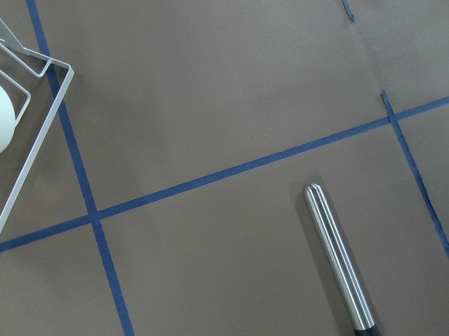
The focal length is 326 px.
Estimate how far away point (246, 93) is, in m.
0.418
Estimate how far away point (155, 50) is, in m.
0.409
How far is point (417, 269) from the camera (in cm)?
41.2
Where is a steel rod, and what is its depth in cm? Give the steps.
Location: (337, 259)
Edge pixels: (331, 265), (351, 257)
Size in the image = √((351 − 331)² + (265 − 257)²) = 22 px
Real size ≈ 2.6 cm
Depth = focal length × real size ÷ size in the image = 326 × 2.6 ÷ 22 = 38.5 cm
